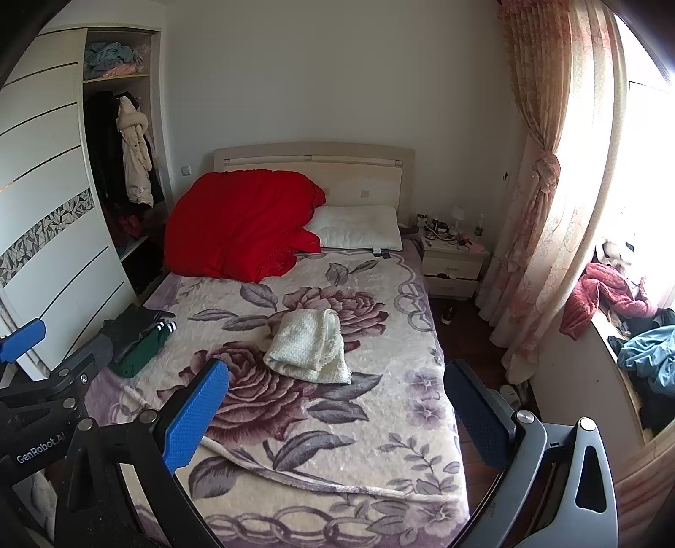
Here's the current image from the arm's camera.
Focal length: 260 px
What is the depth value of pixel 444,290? About 186.1 cm
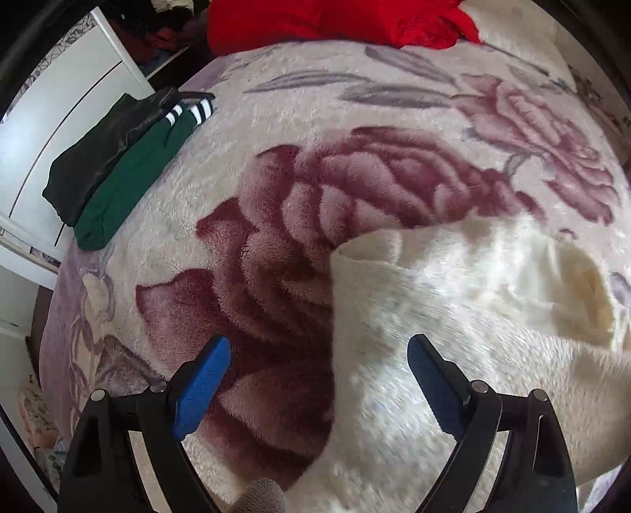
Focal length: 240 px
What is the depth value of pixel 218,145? About 36.8 cm
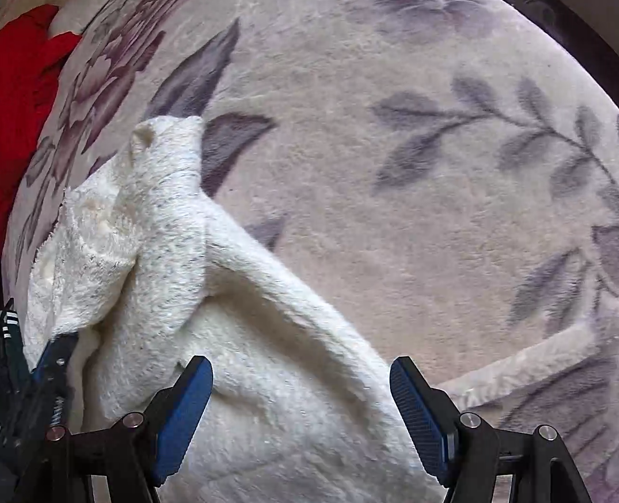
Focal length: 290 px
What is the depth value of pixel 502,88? About 15.0 cm
